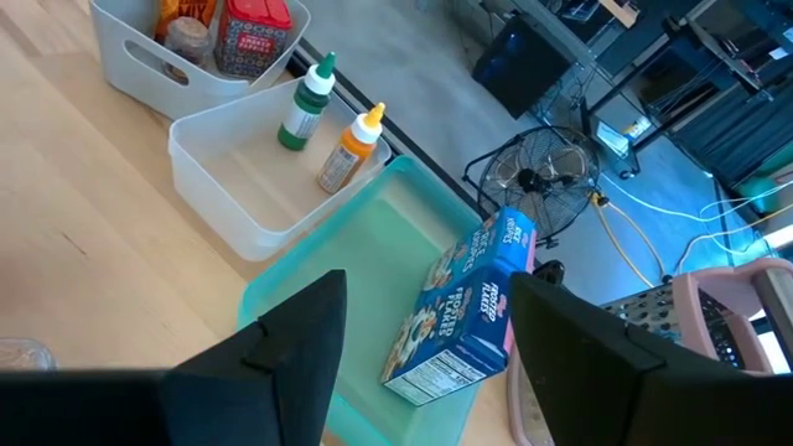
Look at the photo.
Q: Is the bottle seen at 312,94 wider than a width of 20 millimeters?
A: Yes
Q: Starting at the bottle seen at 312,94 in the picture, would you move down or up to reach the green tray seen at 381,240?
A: down
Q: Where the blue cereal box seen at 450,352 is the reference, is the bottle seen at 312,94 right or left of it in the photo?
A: left
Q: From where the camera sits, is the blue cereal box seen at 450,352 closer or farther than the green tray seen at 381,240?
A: closer
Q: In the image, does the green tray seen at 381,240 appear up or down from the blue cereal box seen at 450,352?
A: up
